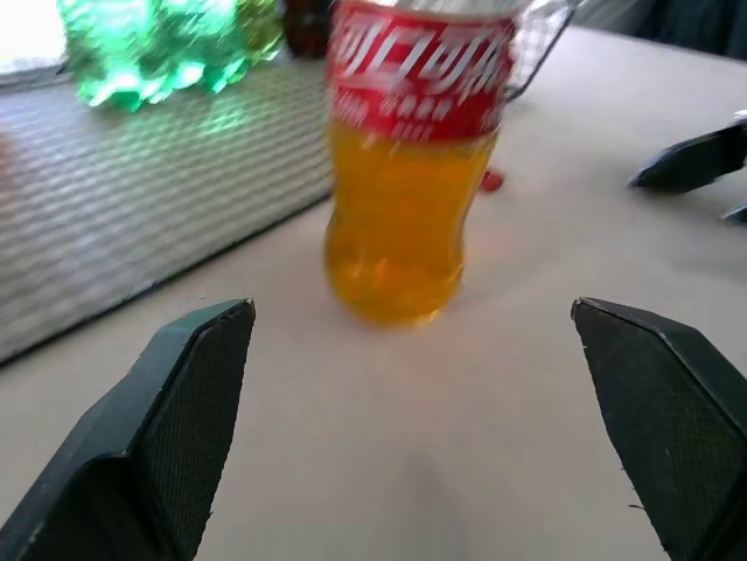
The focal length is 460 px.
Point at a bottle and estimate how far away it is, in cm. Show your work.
Pixel: (118, 55)
Edge pixels: (68, 60), (163, 44)
Size in pixels = sqrt((163 - 68)^2 + (60 - 44)^2) = 96 px
Real size ≈ 5.7 cm
Depth = focal length * real size / size in pixels = 460 * 5.7 / 96 = 27.3 cm
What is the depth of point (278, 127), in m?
0.306
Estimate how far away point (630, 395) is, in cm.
8.1
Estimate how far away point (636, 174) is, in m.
0.298
